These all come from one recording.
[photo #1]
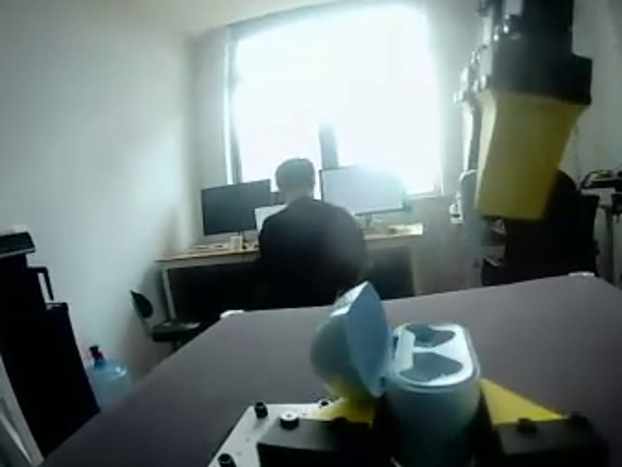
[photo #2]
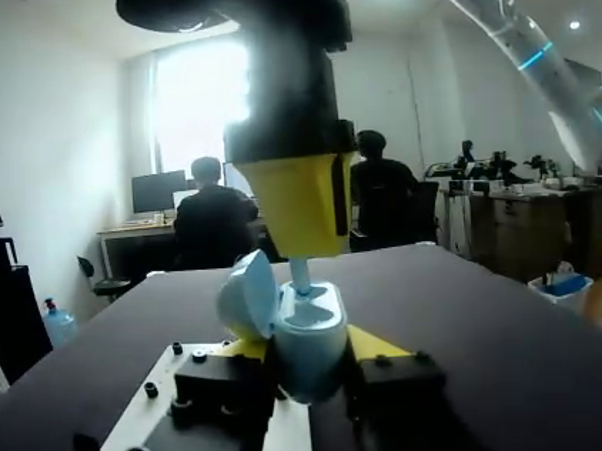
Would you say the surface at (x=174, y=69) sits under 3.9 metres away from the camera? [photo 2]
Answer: yes
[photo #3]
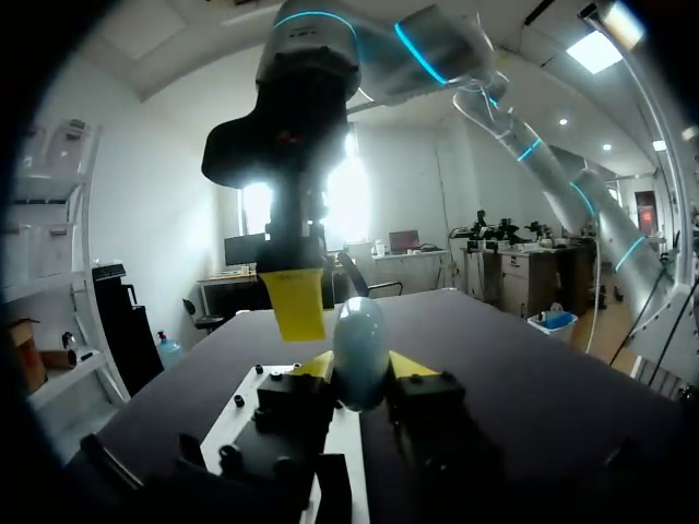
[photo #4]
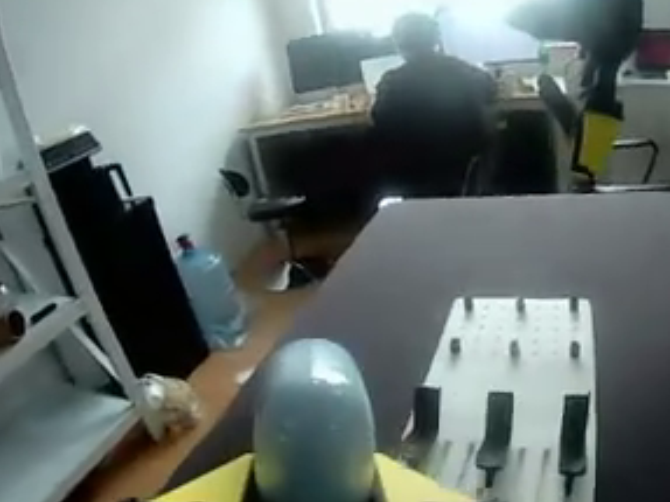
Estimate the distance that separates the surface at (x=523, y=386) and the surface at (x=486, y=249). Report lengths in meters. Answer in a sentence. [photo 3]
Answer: A straight line from the surface at (x=523, y=386) to the surface at (x=486, y=249) would be 1.95 metres long.
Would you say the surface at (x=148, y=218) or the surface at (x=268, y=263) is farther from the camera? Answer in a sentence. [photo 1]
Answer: Of the surface at (x=148, y=218) and the surface at (x=268, y=263), the camera is farther from the surface at (x=148, y=218).
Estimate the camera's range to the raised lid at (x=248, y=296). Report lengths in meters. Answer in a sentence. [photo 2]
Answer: In camera coordinates, the raised lid at (x=248, y=296) has a depth of 0.09 metres.
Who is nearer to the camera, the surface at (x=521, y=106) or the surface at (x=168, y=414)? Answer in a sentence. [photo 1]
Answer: When the surface at (x=521, y=106) and the surface at (x=168, y=414) are compared by distance to the camera, the closer is the surface at (x=521, y=106).
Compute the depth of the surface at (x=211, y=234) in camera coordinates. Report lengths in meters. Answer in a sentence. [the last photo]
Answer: Looking through the camera, the surface at (x=211, y=234) is about 2.46 metres away.
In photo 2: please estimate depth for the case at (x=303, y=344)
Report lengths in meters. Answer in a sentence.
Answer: Relative to the camera, the case at (x=303, y=344) sits at a depth of 0.09 metres.
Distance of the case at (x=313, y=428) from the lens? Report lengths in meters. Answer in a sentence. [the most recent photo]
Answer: Measured from the camera, the case at (x=313, y=428) is 0.09 metres away.
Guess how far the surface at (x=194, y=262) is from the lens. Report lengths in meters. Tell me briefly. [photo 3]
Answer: The depth of the surface at (x=194, y=262) is 1.99 metres.
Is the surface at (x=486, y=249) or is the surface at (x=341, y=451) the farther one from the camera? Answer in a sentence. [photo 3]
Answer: Depth comparison of the surface at (x=486, y=249) and the surface at (x=341, y=451): the farther is the surface at (x=486, y=249).
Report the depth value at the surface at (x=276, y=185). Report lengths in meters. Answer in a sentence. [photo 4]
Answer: The range from the camera to the surface at (x=276, y=185) is 2.85 metres.
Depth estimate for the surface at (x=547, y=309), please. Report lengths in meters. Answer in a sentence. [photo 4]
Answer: The distance from the camera to the surface at (x=547, y=309) comes out to 0.49 metres.
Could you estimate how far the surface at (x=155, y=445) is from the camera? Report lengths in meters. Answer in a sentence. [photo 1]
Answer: Relative to the camera, the surface at (x=155, y=445) sits at a depth of 0.29 metres.
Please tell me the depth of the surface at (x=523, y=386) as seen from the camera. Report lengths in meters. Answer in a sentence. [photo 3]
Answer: The photo places the surface at (x=523, y=386) at a depth of 0.19 metres.
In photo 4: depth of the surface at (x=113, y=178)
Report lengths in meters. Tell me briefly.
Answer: The surface at (x=113, y=178) is at a depth of 1.69 metres.
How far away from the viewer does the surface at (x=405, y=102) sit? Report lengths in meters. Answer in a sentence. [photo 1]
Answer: The distance from the camera to the surface at (x=405, y=102) is 2.57 metres.
